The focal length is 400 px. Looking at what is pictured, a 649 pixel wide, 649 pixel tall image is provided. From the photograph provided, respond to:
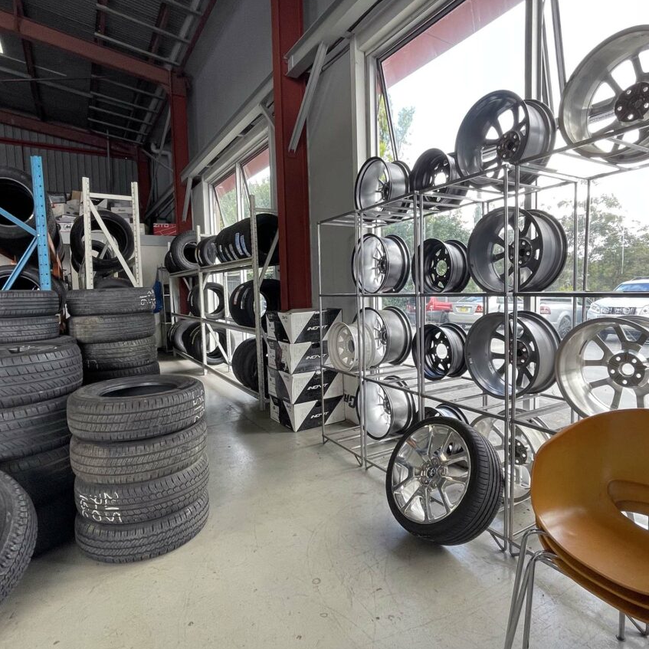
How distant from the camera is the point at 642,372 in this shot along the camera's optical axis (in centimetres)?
181

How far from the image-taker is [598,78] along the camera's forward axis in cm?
196

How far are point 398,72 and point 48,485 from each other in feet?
13.6

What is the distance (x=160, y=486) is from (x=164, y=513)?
6.4 inches

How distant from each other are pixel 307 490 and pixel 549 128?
2546 millimetres

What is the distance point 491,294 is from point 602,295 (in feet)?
1.61

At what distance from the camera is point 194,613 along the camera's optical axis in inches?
65.5

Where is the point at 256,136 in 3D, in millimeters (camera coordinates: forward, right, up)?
(5911, -1021, 2793)

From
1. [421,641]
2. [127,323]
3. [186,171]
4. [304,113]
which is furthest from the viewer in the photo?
[186,171]

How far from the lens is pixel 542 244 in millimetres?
2082

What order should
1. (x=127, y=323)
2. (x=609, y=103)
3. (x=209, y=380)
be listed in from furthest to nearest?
1. (x=209, y=380)
2. (x=127, y=323)
3. (x=609, y=103)

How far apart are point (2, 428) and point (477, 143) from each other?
10.1 feet

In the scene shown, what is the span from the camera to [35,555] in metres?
2.02

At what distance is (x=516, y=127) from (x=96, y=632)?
3062mm

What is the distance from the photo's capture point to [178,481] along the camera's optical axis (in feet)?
6.74

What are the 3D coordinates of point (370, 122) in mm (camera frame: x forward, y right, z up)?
(3822, 430, 1913)

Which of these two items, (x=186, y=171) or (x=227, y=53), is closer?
(x=227, y=53)

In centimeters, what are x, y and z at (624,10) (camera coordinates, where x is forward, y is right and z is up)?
(227, 164, 172)

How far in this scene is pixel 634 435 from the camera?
1336 millimetres

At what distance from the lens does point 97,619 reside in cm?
162

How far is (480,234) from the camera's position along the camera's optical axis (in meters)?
2.34

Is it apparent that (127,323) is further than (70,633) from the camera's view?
Yes

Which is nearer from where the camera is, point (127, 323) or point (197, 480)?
point (197, 480)
